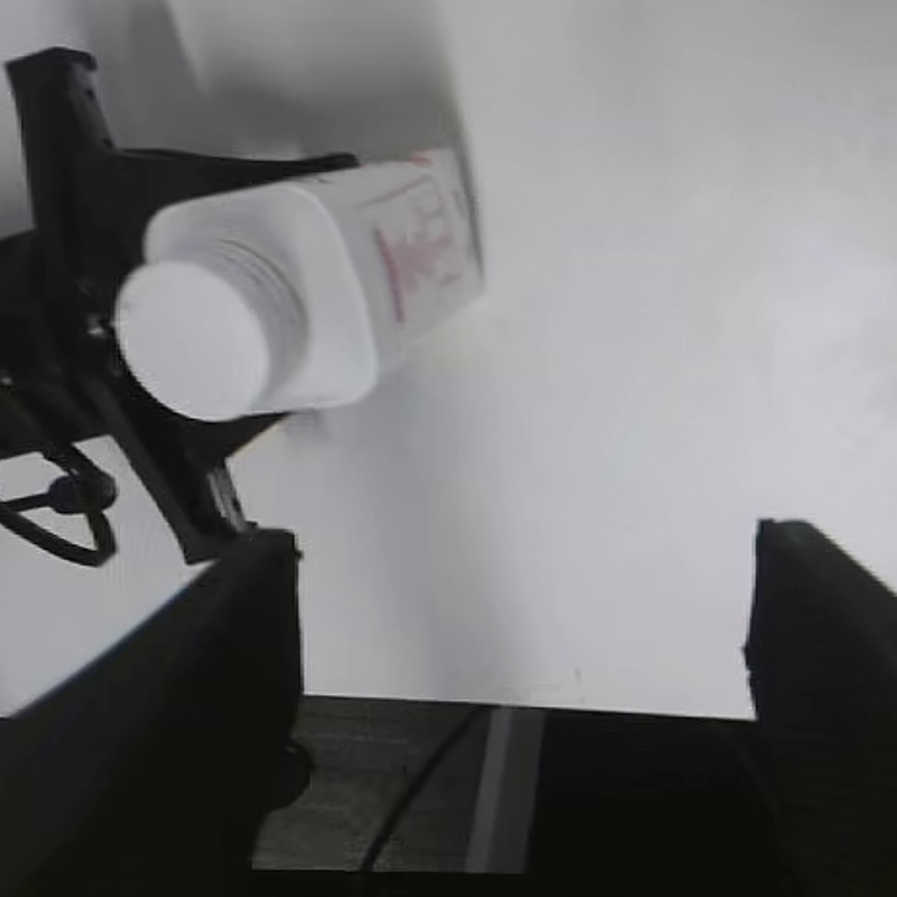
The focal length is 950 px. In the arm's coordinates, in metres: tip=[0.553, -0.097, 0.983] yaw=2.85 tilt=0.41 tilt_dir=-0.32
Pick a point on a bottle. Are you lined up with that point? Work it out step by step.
Bottle: pixel (279, 295)
Spot straight below the gripper: (776, 238)
Error right in the image ≈ -0.093 m
Error up in the image ≈ 0.005 m, after correcting for the viewing angle (in raw pixels, the point is below the landing spot)
Image right, in the arm's axes = (cos(yaw), sin(yaw)) = (cos(2.85), sin(2.85)) = (-0.958, 0.287)
Image up, in the arm's axes = (-sin(yaw), cos(yaw)) = (-0.287, -0.958)
Move = error right · image right + error up · image up = -0.093 · (-0.958, 0.287) + 0.005 · (-0.287, -0.958) = (0.088, -0.031) m
Target = tip + move = (0.553, -0.097) + (0.088, -0.031) = (0.641, -0.128) m
Length of the move = √(0.088² + (-0.031)²) = 0.093 m
Lined up (within 0.02 m)? 0.093 ≥ 0.02, so no
